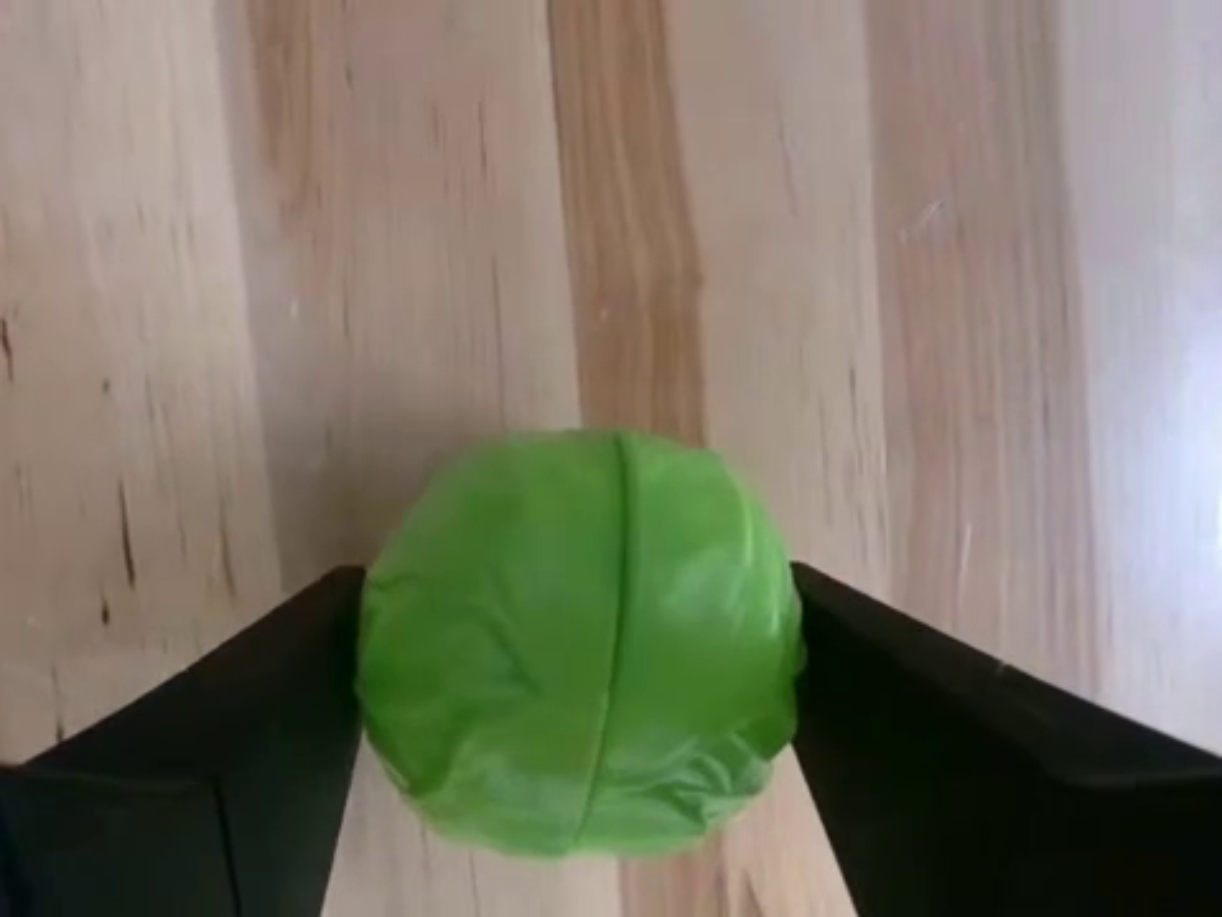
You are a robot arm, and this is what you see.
Input: I'm wondering whether the round green produce at (579, 635) is less wide than 32 mm. Answer yes or no.
Output: no
Input: Report the depth value at the round green produce at (579, 635). Answer in a sentence.
Output: The camera is separated from the round green produce at (579, 635) by 83 mm.
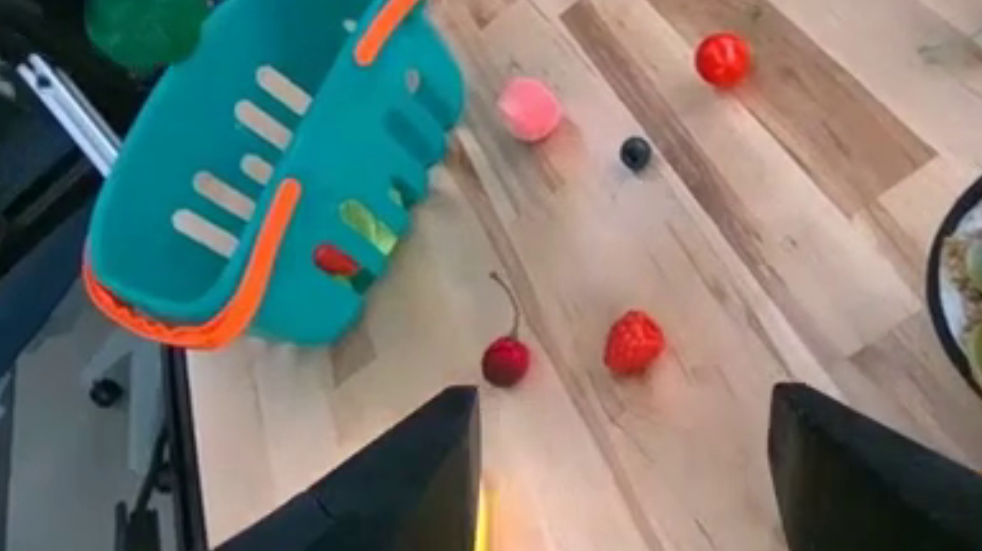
Input: I'm wondering whether the pink ball at (529, 108) is less wide than 50 mm. Answer yes or no.
Output: yes
Input: Report the depth value at the cherry at (506, 358). Answer in a sentence.
Output: The camera is separated from the cherry at (506, 358) by 380 mm.
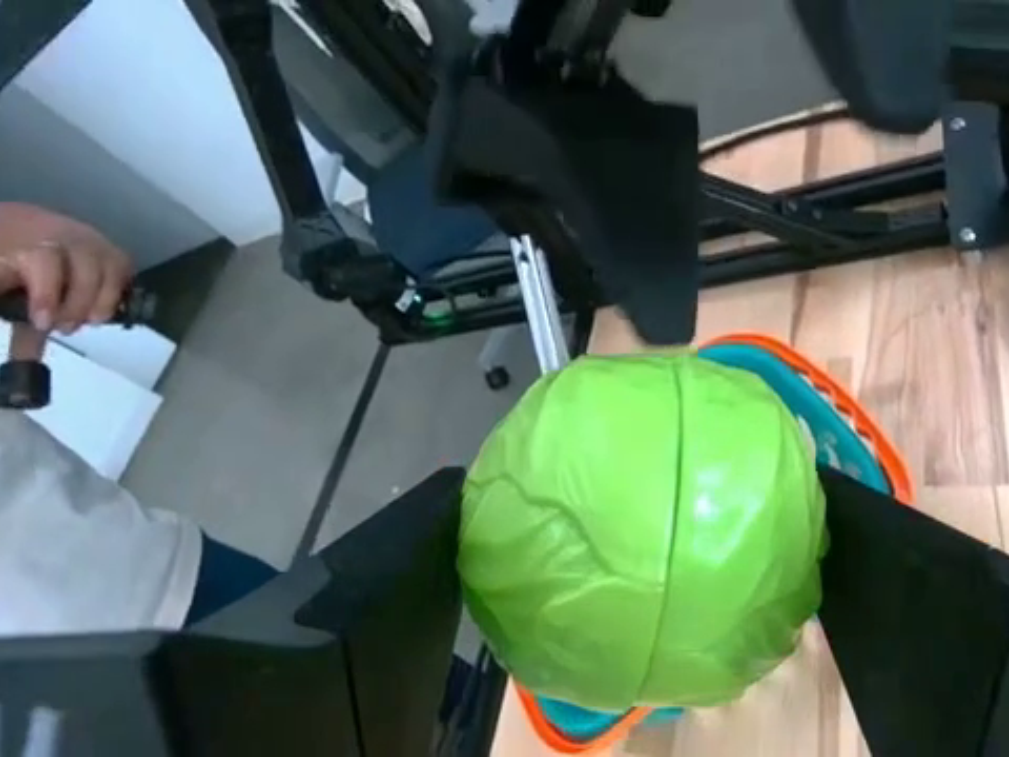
Input: I'm wondering whether the green toy cabbage at (646, 528) is less wide than 30 mm. Answer yes or no.
Output: no
Input: Report the depth value at the green toy cabbage at (646, 528). Answer in a sentence.
Output: The camera is separated from the green toy cabbage at (646, 528) by 82 mm.
